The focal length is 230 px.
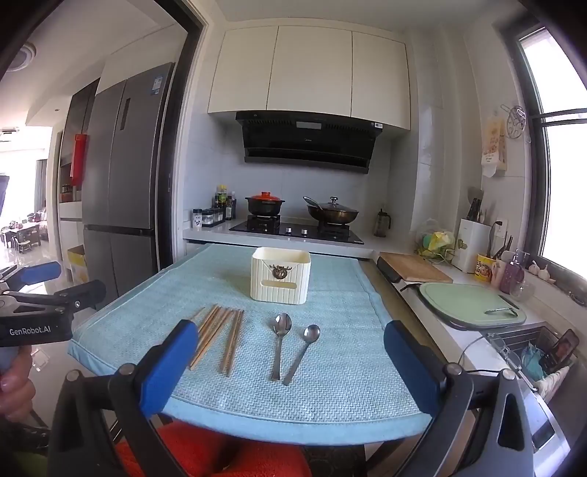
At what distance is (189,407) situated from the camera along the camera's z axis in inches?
10.53

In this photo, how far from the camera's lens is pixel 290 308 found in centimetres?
60.3

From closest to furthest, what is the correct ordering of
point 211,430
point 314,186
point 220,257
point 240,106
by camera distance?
point 211,430, point 220,257, point 240,106, point 314,186

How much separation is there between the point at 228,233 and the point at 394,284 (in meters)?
0.832

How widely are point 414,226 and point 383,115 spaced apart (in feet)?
2.233

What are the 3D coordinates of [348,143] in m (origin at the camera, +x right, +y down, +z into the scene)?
(0.383, -0.724, 1.316)

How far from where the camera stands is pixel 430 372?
0.216 feet

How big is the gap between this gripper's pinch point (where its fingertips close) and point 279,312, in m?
0.457

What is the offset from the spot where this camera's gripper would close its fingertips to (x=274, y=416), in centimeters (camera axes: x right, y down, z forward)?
(-2.5, 20.8, 14.5)

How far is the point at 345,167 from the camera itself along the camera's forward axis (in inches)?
57.08

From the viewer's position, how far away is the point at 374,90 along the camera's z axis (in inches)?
40.34

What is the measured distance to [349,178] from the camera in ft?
5.080

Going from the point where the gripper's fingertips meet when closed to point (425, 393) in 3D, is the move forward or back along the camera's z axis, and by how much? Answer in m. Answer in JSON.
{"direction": "back", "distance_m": 0.065}

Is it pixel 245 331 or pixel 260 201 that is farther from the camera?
pixel 260 201

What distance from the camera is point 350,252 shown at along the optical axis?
109.8 cm

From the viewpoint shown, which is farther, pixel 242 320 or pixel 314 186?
pixel 314 186

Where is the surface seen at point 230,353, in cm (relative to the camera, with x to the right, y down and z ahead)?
(-11.6, 19.3, 39.8)

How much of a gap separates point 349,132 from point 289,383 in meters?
1.407

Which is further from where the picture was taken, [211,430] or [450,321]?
[450,321]

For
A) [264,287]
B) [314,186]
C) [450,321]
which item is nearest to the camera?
[450,321]

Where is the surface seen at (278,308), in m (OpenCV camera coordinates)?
(-0.032, 0.146, 0.593)

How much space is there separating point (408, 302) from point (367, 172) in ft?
3.664

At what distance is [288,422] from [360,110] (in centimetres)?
141.6

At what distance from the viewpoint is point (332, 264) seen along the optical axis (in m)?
0.997

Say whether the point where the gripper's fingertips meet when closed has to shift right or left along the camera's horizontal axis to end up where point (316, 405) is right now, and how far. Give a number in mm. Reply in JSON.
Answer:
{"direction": "right", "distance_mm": 41}

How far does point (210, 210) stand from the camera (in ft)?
4.181

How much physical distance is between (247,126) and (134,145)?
738mm
